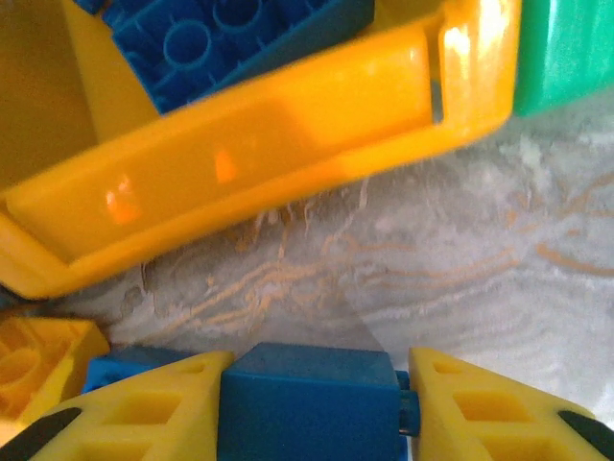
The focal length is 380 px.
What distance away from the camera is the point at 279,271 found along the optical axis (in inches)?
4.51

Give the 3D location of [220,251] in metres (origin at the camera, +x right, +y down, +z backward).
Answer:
(-0.029, 0.006, -0.118)

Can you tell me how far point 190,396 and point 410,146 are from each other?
0.214ft

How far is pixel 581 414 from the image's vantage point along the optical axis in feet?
0.202

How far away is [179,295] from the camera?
11.9 cm

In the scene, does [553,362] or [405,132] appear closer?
[405,132]

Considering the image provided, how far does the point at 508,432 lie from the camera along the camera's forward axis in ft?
0.187

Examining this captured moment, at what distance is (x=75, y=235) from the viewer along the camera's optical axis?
0.269 feet

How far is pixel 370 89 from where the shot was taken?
7.3 cm

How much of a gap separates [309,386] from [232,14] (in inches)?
3.66

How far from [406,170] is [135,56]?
3.18 inches

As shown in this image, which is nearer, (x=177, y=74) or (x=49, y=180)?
(x=49, y=180)

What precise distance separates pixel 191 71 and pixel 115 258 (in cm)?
5.1

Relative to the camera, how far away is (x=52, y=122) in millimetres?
105

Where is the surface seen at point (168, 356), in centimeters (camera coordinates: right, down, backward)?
(-4.2, 3.7, -10.9)

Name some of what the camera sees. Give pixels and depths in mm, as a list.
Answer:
- blue brick (307, 408): 76 mm
- yellow bin (288, 125): 75 mm

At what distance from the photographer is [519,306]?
4.06 inches
